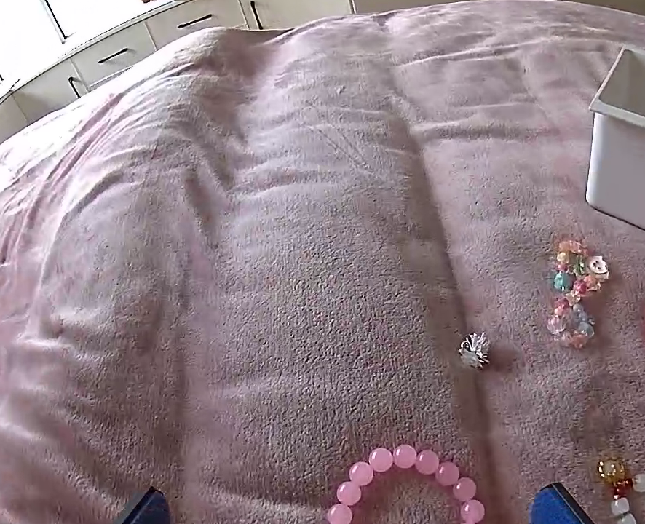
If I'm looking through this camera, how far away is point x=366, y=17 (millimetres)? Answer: 715
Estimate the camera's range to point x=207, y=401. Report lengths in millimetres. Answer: 252
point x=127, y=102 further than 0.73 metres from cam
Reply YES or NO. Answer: NO.
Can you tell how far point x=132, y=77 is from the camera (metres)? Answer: 0.622
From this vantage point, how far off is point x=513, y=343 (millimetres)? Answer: 243
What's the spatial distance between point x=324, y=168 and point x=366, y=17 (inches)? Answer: 19.9
